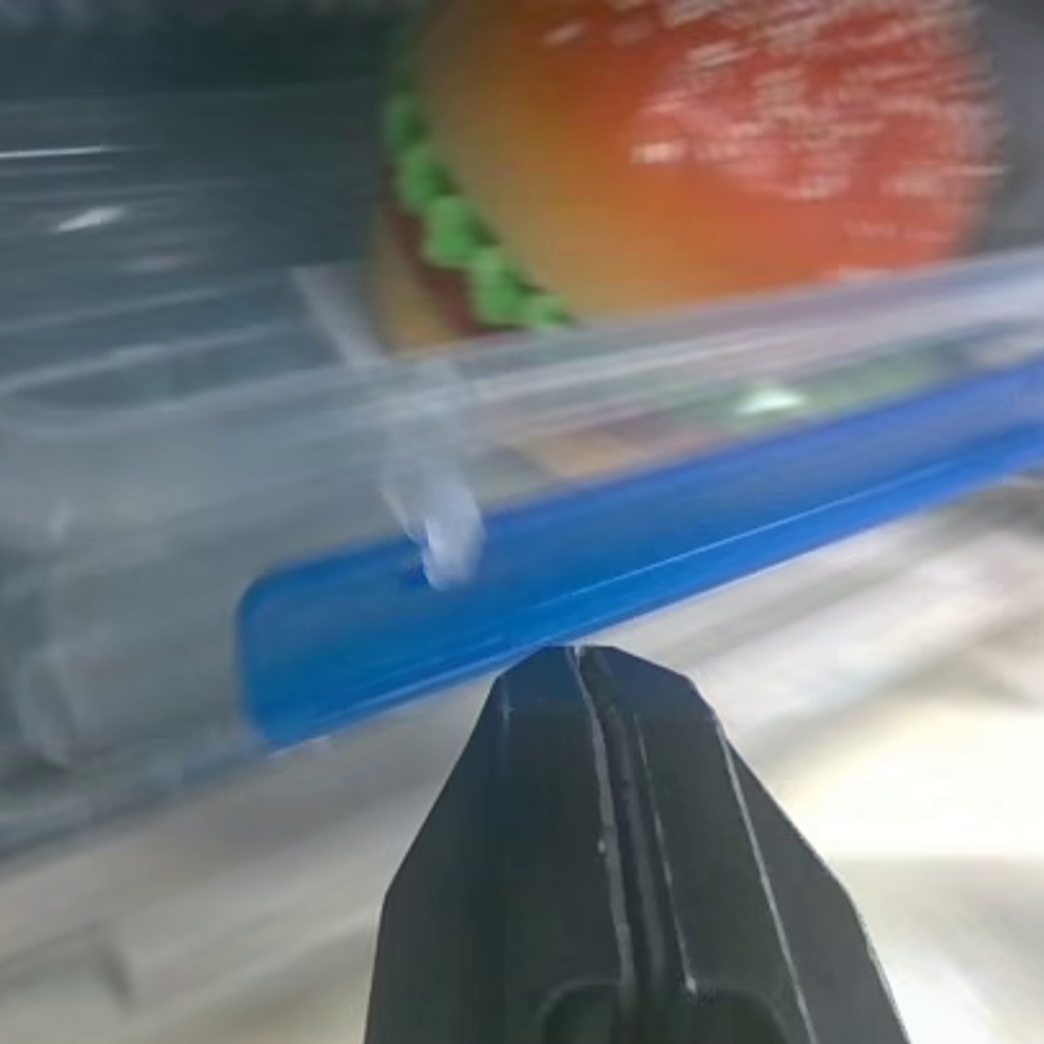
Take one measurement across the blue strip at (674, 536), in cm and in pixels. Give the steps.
True size ≈ 1.8 cm
Edges: (649, 467), (696, 594)
Apparent size = √((696 - 649)² + (594 - 467)²) = 135 px
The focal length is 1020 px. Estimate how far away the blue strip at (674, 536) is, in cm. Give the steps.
Distance = focal length × true size / apparent size = 1020 × 1.8 / 135 = 13.6 cm
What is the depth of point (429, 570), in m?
0.115
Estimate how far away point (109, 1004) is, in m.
0.136
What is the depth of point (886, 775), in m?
0.209
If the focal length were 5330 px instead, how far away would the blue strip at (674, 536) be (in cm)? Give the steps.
Distance = focal length × true size / apparent size = 5330 × 1.8 / 135 = 71.1 cm
